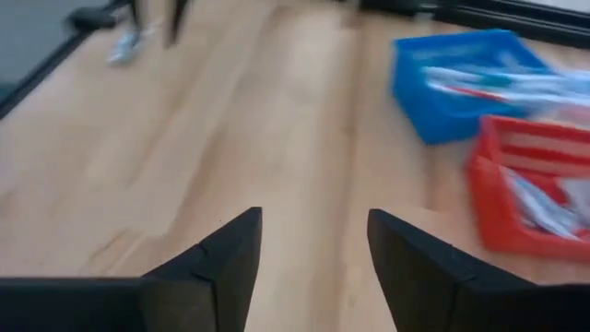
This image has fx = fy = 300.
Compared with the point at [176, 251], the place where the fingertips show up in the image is higher.
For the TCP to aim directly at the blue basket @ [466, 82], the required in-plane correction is 16 centimeters to the right and 3 centimeters up.
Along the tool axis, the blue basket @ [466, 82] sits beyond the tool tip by 22 centimeters.
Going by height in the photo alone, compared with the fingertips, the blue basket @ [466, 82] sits higher.
